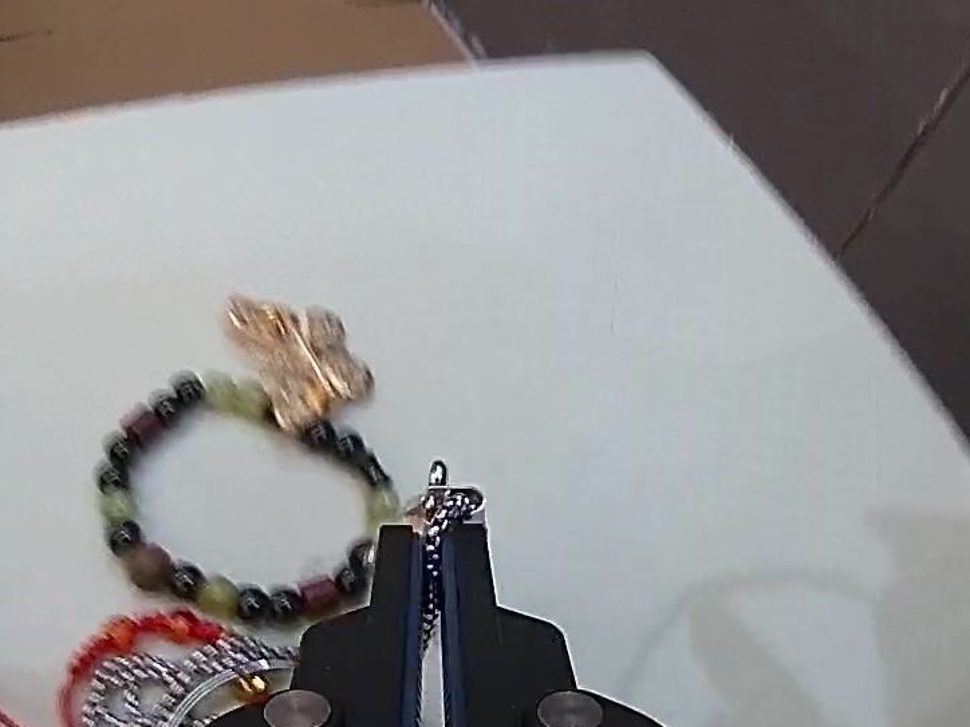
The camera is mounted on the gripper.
Not the length, the width: how wide is the gold charm seen at (310, 374)?
That'd be about 0.024 meters.
So how far away from us is the gold charm seen at (310, 374) in this picture?
The depth is 0.201 meters.
